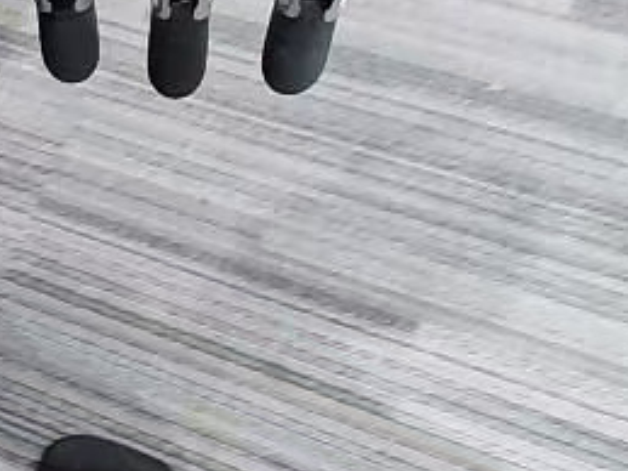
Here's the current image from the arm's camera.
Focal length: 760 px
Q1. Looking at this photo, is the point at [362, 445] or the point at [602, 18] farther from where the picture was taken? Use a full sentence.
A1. Of the point at [362, 445] and the point at [602, 18], the one sitting further away is the point at [602, 18].

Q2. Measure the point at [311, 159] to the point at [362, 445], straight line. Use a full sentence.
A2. A string stretched from the point at [311, 159] to the point at [362, 445] would measure 0.230 meters.

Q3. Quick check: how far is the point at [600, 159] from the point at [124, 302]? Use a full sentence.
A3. The Euclidean distance from the point at [600, 159] to the point at [124, 302] measures 0.389 meters.

